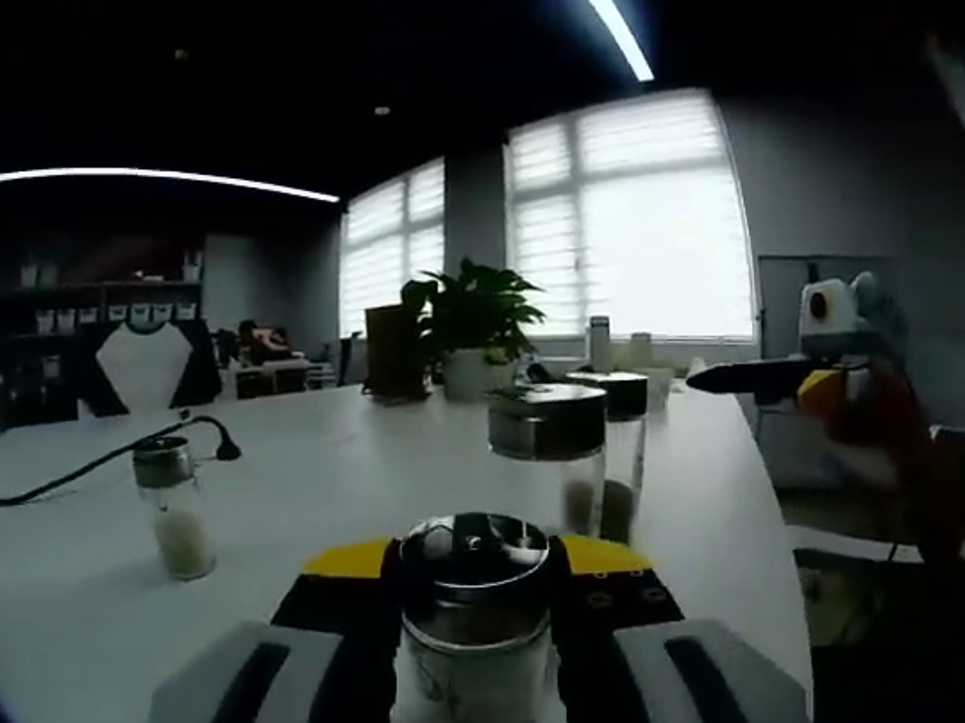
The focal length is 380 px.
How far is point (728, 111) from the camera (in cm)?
160.6
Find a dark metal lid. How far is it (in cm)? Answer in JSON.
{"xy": [540, 422], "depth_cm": 15.3}
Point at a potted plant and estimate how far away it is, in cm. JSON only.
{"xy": [472, 315], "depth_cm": 92.6}
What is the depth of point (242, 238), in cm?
422.0
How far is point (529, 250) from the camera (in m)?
2.722
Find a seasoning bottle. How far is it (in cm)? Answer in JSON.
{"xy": [163, 463], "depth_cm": 16.4}
